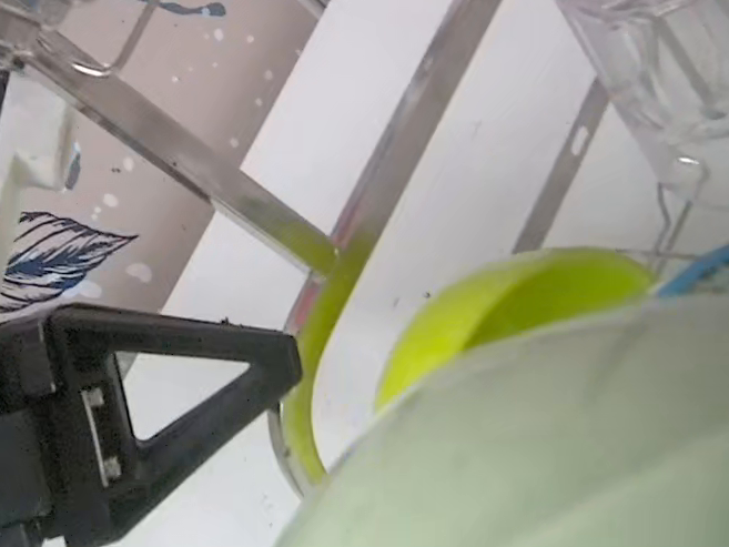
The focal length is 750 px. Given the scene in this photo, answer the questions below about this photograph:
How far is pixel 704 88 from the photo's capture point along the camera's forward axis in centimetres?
25.4

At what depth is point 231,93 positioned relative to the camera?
77.1 cm

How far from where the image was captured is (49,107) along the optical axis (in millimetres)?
214

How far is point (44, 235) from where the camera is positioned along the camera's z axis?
682 millimetres

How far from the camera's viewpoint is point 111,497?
21.5 cm

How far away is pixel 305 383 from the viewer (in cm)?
26.3
